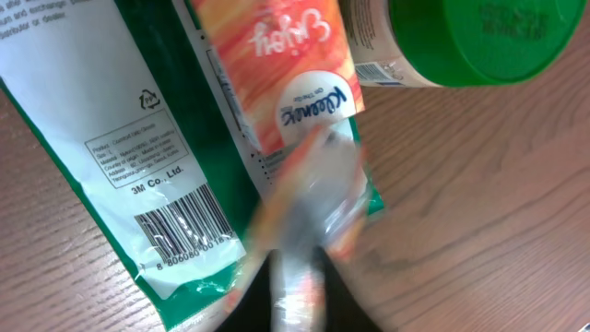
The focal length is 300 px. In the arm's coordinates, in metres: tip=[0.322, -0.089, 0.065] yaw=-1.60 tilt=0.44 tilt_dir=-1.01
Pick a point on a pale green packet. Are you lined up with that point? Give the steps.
Pale green packet: pixel (122, 100)
Where the gripper would land: (248, 212)
Gap right in the picture ≈ -0.052 m
Gap up in the picture ≈ 0.056 m
Picture right, in the arm's axes = (cos(yaw), sin(yaw)) = (cos(-1.60), sin(-1.60)) = (-0.029, -1.000)
Picture up, in the arm's axes = (-sin(yaw), cos(yaw)) = (1.000, -0.029)
Move = gap right × picture right + gap up × picture up = -0.052 × (-0.029, -1.000) + 0.056 × (1.000, -0.029) = (0.058, 0.050) m
New position = tip + move = (0.322, -0.089) + (0.058, 0.050) = (0.380, -0.039) m
Length of the move = √(0.058² + 0.050²) = 0.077 m
Lined up (within 0.02 m)? 0.077 ≥ 0.02, so no
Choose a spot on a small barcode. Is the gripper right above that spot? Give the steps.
Small barcode: pixel (185, 227)
Where the gripper would land: (248, 212)
Gap right in the picture ≈ -0.030 m
Gap up in the picture ≈ -0.003 m
Picture right, in the arm's axes = (cos(yaw), sin(yaw)) = (cos(-1.60), sin(-1.60)) = (-0.029, -1.000)
Picture up, in the arm's axes = (-sin(yaw), cos(yaw)) = (1.000, -0.029)
Move = gap right × picture right + gap up × picture up = -0.030 × (-0.029, -1.000) + (-0.003) × (1.000, -0.029) = (-0.002, 0.030) m
New position = tip + move = (0.322, -0.089) + (-0.002, 0.030) = (0.320, -0.059) m
Length of the move = √((-0.002)² + 0.030²) = 0.030 m
Lined up (within 0.02 m)? 0.030 ≥ 0.02, so no
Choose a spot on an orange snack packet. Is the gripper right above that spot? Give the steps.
Orange snack packet: pixel (277, 38)
Where the gripper would land: (248, 212)
Gap right in the picture ≈ 0.006 m
Gap up in the picture ≈ 0.077 m
Picture right, in the arm's axes = (cos(yaw), sin(yaw)) = (cos(-1.60), sin(-1.60)) = (-0.029, -1.000)
Picture up, in the arm's axes = (-sin(yaw), cos(yaw)) = (1.000, -0.029)
Move = gap right × picture right + gap up × picture up = 0.006 × (-0.029, -1.000) + 0.077 × (1.000, -0.029) = (0.077, -0.008) m
New position = tip + move = (0.322, -0.089) + (0.077, -0.008) = (0.399, -0.097) m
Length of the move = √(0.077² + (-0.008)²) = 0.077 m
Lined up (within 0.02 m)? 0.077 ≥ 0.02, so no
